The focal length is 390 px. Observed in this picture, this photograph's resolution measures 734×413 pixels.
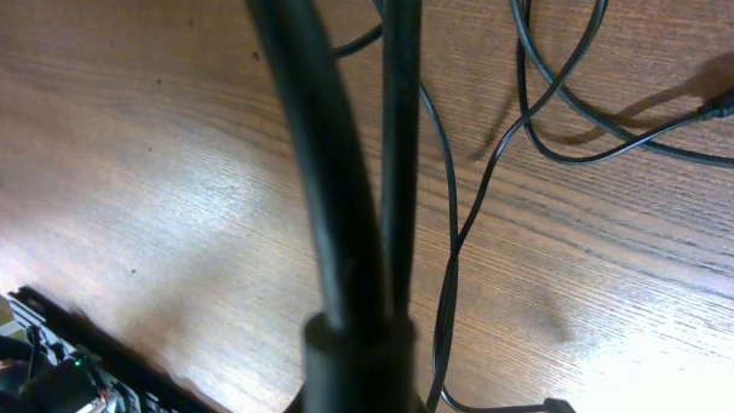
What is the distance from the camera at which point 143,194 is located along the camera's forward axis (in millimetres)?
361

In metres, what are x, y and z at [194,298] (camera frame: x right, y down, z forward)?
(-0.166, 0.089, 0.376)

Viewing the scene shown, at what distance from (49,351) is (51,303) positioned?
0.067m

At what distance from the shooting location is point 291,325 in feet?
1.061

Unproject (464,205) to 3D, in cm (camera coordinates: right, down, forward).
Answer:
(5.5, -0.1, 22.1)

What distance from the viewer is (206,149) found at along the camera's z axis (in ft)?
0.993

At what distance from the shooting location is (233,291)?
34.4cm

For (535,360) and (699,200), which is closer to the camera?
(699,200)

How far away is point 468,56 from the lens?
19.5cm

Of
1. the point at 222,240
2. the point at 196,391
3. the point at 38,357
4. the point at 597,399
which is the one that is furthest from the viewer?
the point at 38,357

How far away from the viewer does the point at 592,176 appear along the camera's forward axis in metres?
0.187

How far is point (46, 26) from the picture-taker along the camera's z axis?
0.348 m

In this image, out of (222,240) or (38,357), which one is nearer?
(222,240)

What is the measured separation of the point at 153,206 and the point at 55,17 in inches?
7.24

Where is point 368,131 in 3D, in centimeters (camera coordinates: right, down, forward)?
(0.1, -4.5, 23.4)

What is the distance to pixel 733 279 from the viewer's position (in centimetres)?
17.5

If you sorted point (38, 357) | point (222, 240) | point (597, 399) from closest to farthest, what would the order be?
point (597, 399), point (222, 240), point (38, 357)

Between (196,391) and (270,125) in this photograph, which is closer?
(270,125)

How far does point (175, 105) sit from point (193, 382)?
30.4 centimetres

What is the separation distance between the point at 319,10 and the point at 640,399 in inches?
10.91

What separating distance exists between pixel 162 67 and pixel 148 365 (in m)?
0.361

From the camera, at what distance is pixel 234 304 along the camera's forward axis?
0.350 meters

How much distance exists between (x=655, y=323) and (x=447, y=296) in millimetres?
106
